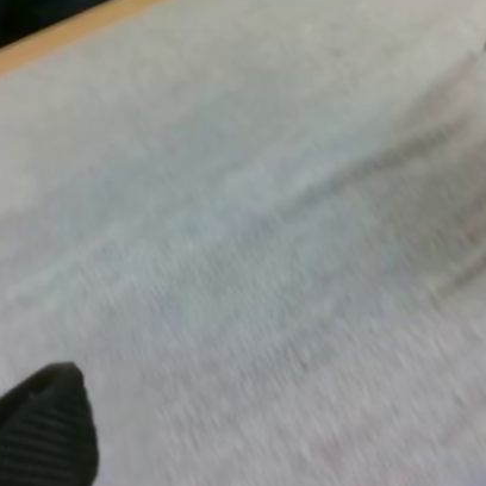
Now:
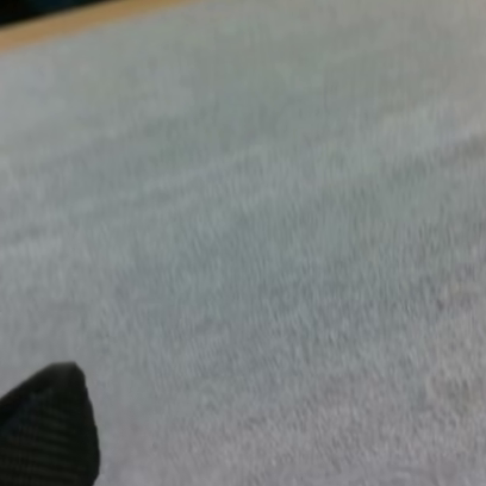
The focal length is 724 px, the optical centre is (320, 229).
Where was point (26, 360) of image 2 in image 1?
out of view
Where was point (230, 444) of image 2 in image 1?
out of view
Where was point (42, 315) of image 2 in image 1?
out of view
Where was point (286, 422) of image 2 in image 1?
out of view
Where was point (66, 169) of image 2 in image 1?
out of view
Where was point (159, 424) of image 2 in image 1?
out of view
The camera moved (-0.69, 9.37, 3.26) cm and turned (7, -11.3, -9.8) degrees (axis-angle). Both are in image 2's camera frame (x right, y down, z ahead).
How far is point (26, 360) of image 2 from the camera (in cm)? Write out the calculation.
Same point in image 1: out of view, so can't triangulate
Depth: about 34.5 cm
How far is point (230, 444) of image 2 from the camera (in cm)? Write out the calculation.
Same point in image 1: out of view, so can't triangulate
Depth: about 31.5 cm
